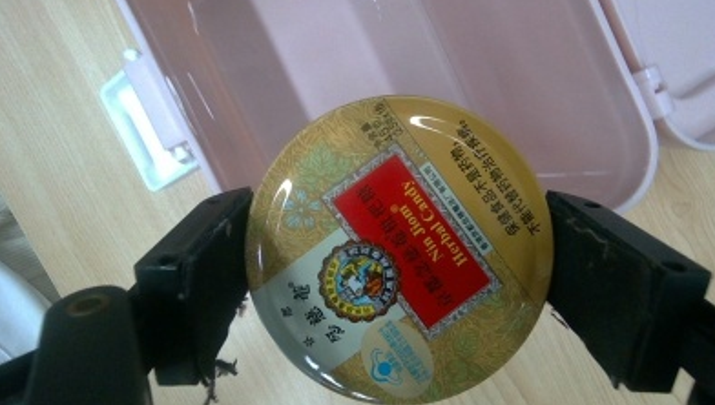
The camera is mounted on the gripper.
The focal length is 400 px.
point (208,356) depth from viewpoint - 7 centimetres
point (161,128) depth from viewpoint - 13 centimetres
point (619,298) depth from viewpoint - 7 centimetres
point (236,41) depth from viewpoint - 25 centimetres
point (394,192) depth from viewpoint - 8 centimetres
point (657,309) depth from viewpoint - 6 centimetres
